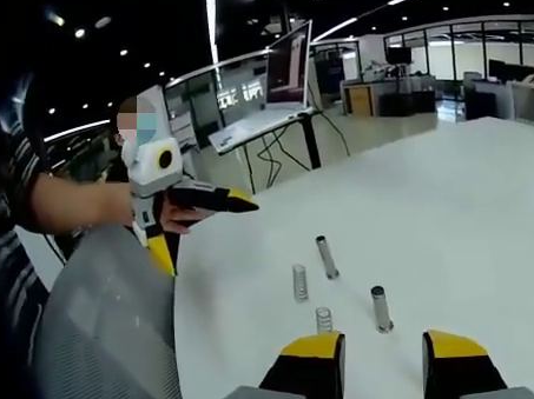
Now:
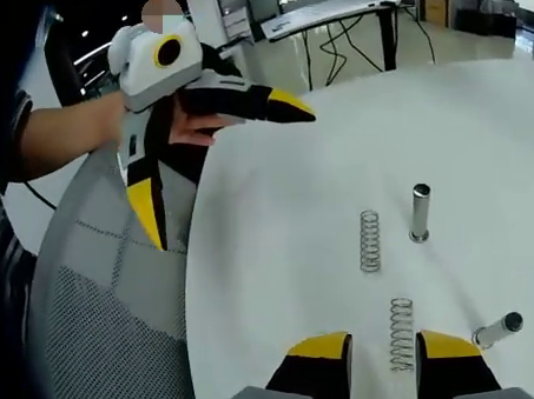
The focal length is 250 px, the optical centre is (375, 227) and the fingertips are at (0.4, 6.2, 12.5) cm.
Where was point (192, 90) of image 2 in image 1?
[177, 189]
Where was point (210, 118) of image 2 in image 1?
[188, 211]
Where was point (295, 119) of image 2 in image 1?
[246, 209]
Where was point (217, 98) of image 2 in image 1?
[193, 196]
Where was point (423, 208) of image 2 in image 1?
[327, 252]
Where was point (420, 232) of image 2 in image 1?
[332, 272]
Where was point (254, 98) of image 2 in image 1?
[218, 197]
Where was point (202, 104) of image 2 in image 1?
[183, 200]
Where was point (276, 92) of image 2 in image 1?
[232, 191]
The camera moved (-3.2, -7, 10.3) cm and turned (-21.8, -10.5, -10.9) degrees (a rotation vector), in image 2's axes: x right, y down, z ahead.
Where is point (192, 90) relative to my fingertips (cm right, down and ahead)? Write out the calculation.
In image 1: (177, 189)
Lens distortion: too large to triangulate
Estimated depth ≈ 14.9 cm
Right of the camera ≈ -15.9 cm
Down from the camera ≈ -11.9 cm
Offset = (right, down, depth) − fingertips = (-15.9, -11.9, 14.9) − (0.4, 6.2, 12.5) = (-16.3, -18.1, 2.4) cm
Would the fingertips close on that exact spot? no
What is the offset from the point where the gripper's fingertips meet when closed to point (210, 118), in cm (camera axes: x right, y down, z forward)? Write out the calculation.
In image 1: (188, 211)
Lens distortion: too large to triangulate
Estimated depth ≈ 18.9 cm
Right of the camera ≈ -16.2 cm
Down from the camera ≈ -10.7 cm
Offset = (right, down, depth) − fingertips = (-16.2, -10.7, 18.9) − (0.4, 6.2, 12.5) = (-16.6, -16.9, 6.4) cm
Would the fingertips close on that exact spot? no
